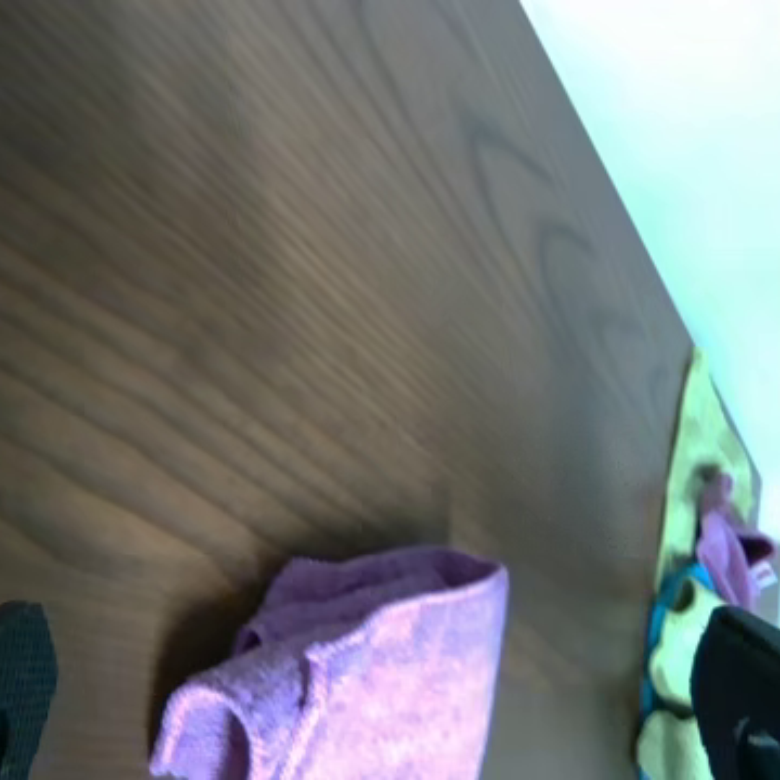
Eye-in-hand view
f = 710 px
lateral correction for the purple cloth at 349,692: 0.5 centimetres left
forward gripper travel left to the purple cloth at 349,692: 8.7 centimetres
